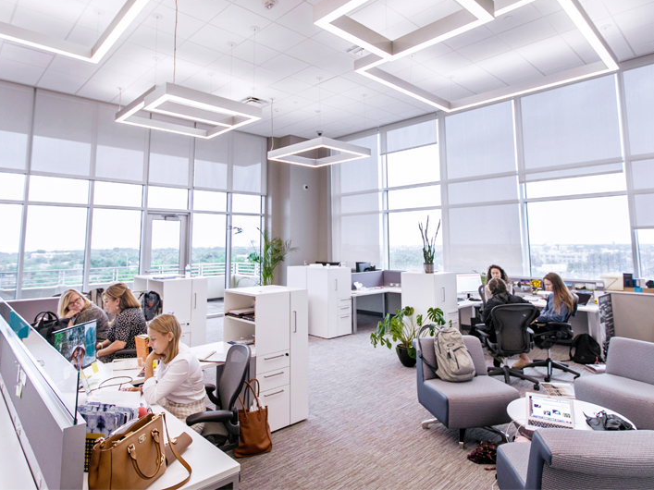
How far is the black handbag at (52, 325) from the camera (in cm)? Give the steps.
Opposite edges: (39, 312), (63, 328)
Physical size ≈ 21.8 cm
Size in the image = √((63 - 39)² + (328 - 312)²) = 29 px
Focal length ≈ 370 px
Depth = focal length · physical size / size in the image = 370 · 21.8 / 29 = 278.1 cm
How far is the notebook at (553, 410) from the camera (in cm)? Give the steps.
Opposite edges: (526, 410), (573, 410)
Physical size ≈ 29.4 cm
Size in the image = 573 - 526 = 47 px
Depth = focal length · physical size / size in the image = 370 · 29.4 / 47 = 231.4 cm
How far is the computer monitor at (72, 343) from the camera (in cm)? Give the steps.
Opposite edges: (81, 323), (81, 367)
Physical size ≈ 27.5 cm
Size in the image = 367 - 323 = 44 px
Depth = focal length · physical size / size in the image = 370 · 27.5 / 44 = 231.2 cm
